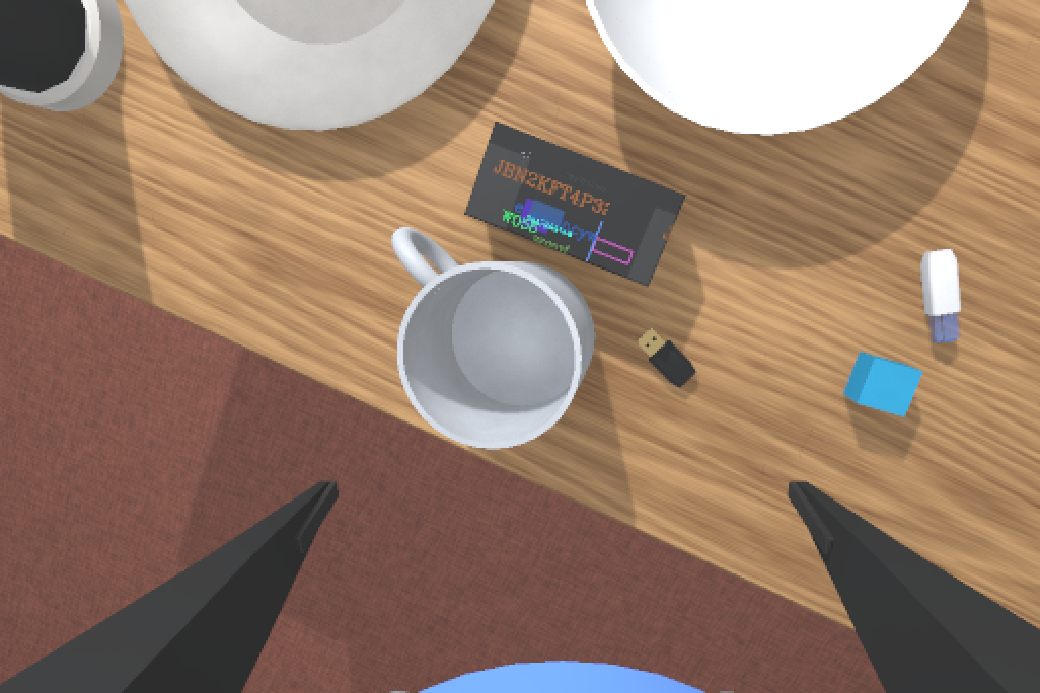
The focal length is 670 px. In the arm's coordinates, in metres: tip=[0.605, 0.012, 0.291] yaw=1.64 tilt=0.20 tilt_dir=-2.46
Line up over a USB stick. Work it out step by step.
USB stick: at (665, 357)
Going straight down, the gripper lands at: (611, 349)
Gap right in the picture ≈ 0.032 m
Gap up in the picture ≈ -0.003 m
Picture right, in the arm's axes = (cos(yaw), sin(yaw)) = (cos(1.64), sin(1.64)) = (-0.069, 0.998)
Picture up, in the arm's axes = (-sin(yaw), cos(yaw)) = (-0.998, -0.069)
Move = gap right × picture right + gap up × picture up = 0.032 × (-0.069, 0.998) + (-0.003) × (-0.998, -0.069) = (0.001, 0.032) m
Goal = tip + move = (0.605, 0.012) + (0.001, 0.032) = (0.606, 0.044) m
Distance to move = √(0.001² + 0.032²) = 0.032 m
Lined up before moving (within 0.02 m)? 0.032 ≥ 0.02, so no
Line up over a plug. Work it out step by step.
Plug: at (941, 294)
Going straight down, the gripper lands at: (611, 349)
Gap right in the picture ≈ 0.174 m
Gap up in the picture ≈ 0.033 m
Picture right, in the arm's axes = (cos(yaw), sin(yaw)) = (cos(1.64), sin(1.64)) = (-0.069, 0.998)
Picture up, in the arm's axes = (-sin(yaw), cos(yaw)) = (-0.998, -0.069)
Move = gap right × picture right + gap up × picture up = 0.174 × (-0.069, 0.998) + 0.033 × (-0.998, -0.069) = (-0.045, 0.171) m
Goal = tip + move = (0.605, 0.012) + (-0.045, 0.171) = (0.560, 0.183) m
Distance to move = √((-0.045)² + 0.171²) = 0.177 m
Lined up before moving (within 0.02 m)? 0.177 ≥ 0.02, so no
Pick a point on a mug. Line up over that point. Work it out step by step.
Mug: at (489, 345)
Going straight down, the gripper lands at: (611, 349)
Gap right in the picture ≈ -0.072 m
Gap up in the picture ≈ 0.001 m
Picture right, in the arm's axes = (cos(yaw), sin(yaw)) = (cos(1.64), sin(1.64)) = (-0.069, 0.998)
Picture up, in the arm's axes = (-sin(yaw), cos(yaw)) = (-0.998, -0.069)
Move = gap right × picture right + gap up × picture up = -0.072 × (-0.069, 0.998) + 0.001 × (-0.998, -0.069) = (0.004, -0.072) m
Goal = tip + move = (0.605, 0.012) + (0.004, -0.072) = (0.609, -0.060) m
Distance to move = √(0.004² + (-0.072)²) = 0.072 m
Lined up before moving (within 0.02 m)? 0.072 ≥ 0.02, so no
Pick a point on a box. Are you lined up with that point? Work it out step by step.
Box: at (574, 203)
Going straight down, the gripper lands at: (611, 349)
Gap right in the picture ≈ -0.018 m
Gap up in the picture ≈ 0.078 m
Picture right, in the arm's axes = (cos(yaw), sin(yaw)) = (cos(1.64), sin(1.64)) = (-0.069, 0.998)
Picture up, in the arm's axes = (-sin(yaw), cos(yaw)) = (-0.998, -0.069)
Move = gap right × picture right + gap up × picture up = -0.018 × (-0.069, 0.998) + 0.078 × (-0.998, -0.069) = (-0.077, -0.023) m
Goal = tip + move = (0.605, 0.012) + (-0.077, -0.023) = (0.528, -0.011) m
Distance to move = √((-0.077)² + (-0.023)²) = 0.080 m
Lined up (within 0.02 m)? 0.080 ≥ 0.02, so no
